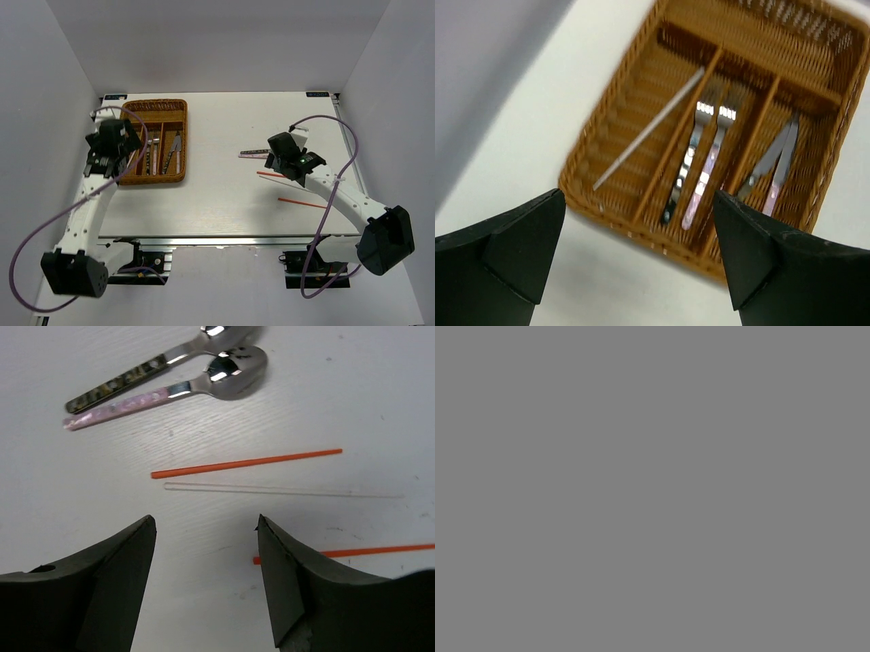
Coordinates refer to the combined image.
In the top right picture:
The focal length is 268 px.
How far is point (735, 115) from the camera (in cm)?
37.5
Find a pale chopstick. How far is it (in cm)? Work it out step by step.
Location: (650, 125)
Endpoints: (593, 188), (704, 69)
Size in the image = √((704 - 593)² + (188 - 69)²) = 163 px
Real size ≈ 23.5 cm
Depth = focal length × real size / size in the image = 268 × 23.5 / 163 = 38.6 cm
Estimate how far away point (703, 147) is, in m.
0.38
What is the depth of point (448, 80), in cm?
31.5
